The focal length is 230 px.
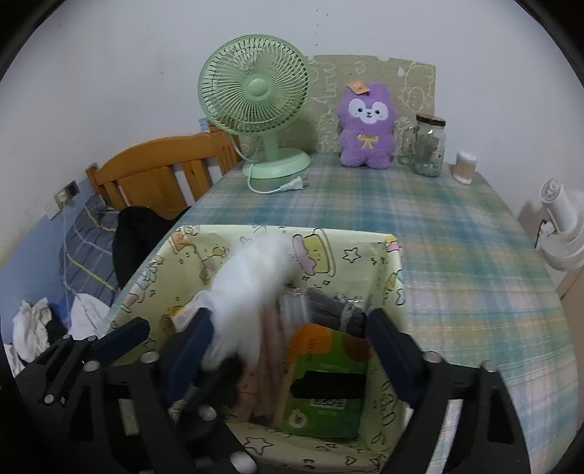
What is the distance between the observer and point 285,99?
349mm

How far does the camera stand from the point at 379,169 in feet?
1.530

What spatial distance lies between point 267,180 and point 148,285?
1.217ft

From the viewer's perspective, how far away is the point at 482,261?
0.235m

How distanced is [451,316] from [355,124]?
0.425 metres

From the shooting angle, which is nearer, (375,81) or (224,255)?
(224,255)

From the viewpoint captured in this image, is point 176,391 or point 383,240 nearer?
point 176,391

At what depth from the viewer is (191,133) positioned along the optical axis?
0.606 m

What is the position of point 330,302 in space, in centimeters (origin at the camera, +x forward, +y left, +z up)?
(17.5, -3.2, -4.1)

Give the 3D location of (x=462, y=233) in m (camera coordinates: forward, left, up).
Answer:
(0.281, -0.274, 0.028)

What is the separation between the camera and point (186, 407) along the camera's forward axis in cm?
7.0

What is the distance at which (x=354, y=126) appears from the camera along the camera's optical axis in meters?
0.430

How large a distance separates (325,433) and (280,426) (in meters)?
0.027

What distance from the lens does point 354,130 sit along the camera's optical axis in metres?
0.434

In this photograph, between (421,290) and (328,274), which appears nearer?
(328,274)

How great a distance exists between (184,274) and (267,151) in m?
0.401

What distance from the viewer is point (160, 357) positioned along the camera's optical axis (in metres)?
0.069
